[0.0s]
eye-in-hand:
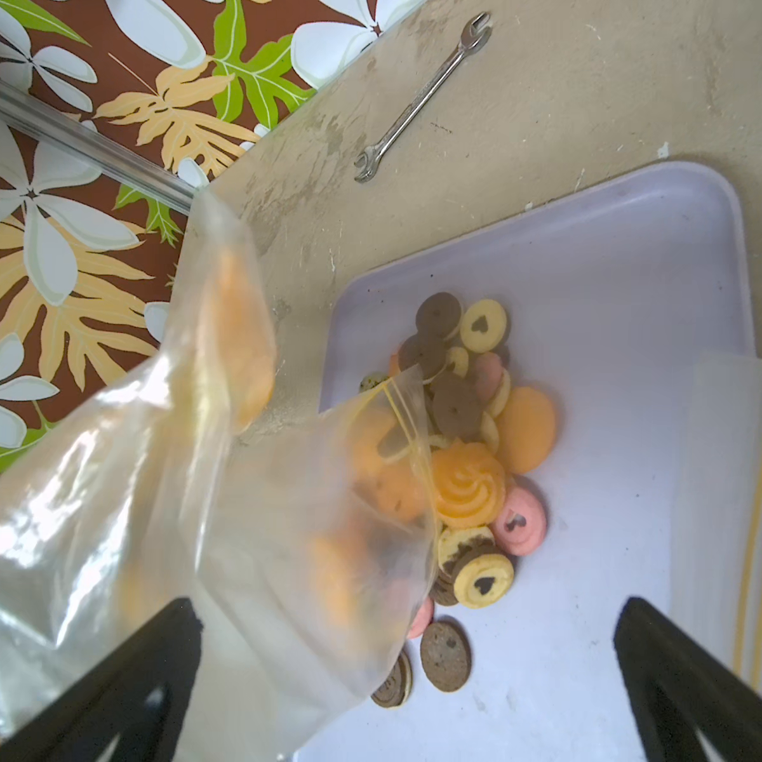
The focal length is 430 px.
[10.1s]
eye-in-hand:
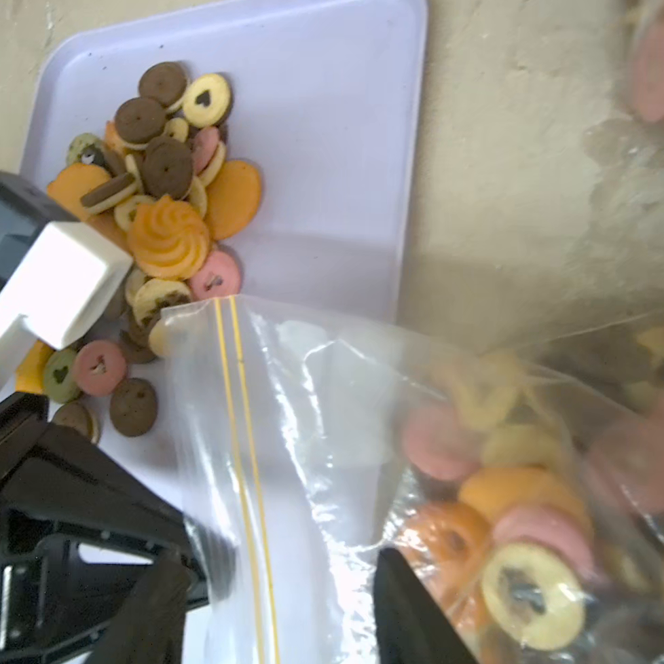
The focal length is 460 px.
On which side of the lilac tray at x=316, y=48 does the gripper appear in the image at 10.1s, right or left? left
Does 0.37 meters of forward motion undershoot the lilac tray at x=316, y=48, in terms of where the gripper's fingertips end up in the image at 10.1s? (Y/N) N
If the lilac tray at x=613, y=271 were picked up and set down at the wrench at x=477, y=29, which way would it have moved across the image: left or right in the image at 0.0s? left
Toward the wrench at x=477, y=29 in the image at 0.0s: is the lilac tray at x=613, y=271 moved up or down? up
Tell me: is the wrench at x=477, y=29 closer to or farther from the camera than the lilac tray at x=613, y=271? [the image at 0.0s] farther
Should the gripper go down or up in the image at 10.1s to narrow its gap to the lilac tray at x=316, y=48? up
